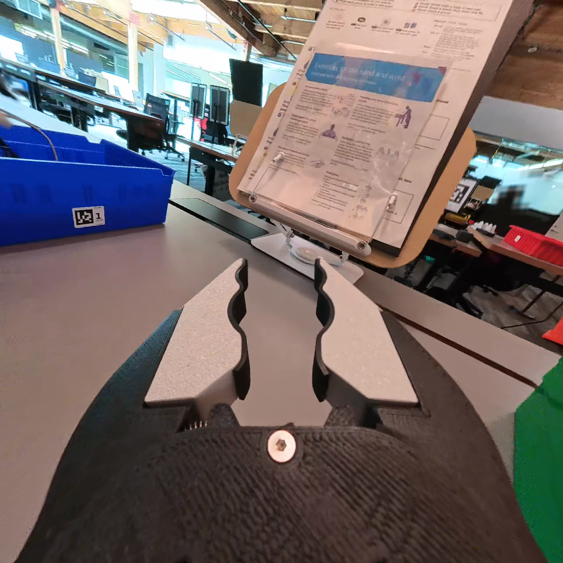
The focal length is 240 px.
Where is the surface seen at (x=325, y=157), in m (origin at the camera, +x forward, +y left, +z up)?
(0.381, -0.072, 0.200)

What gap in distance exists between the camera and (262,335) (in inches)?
10.94

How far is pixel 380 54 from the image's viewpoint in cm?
37.4

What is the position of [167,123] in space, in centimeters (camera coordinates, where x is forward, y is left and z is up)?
(360.2, 174.2, 241.7)

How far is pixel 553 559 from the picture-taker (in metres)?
0.13

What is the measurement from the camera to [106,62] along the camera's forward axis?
15.888ft

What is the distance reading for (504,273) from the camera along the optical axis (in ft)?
4.44

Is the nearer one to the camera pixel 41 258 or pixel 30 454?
pixel 30 454

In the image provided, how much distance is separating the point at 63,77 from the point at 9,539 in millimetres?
4740

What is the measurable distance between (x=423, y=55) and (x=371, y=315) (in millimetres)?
485

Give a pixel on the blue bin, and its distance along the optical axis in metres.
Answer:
(76, 195), 0.317 metres

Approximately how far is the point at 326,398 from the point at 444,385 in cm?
3.4

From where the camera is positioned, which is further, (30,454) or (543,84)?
(543,84)

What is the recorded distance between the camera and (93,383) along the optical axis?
0.601 ft

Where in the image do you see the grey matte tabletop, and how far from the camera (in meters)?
(91,289), 0.265 meters

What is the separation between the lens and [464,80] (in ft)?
1.12

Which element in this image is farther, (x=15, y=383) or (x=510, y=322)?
(x=510, y=322)

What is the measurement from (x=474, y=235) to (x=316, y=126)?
5.496 feet

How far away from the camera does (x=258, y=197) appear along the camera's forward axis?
389mm
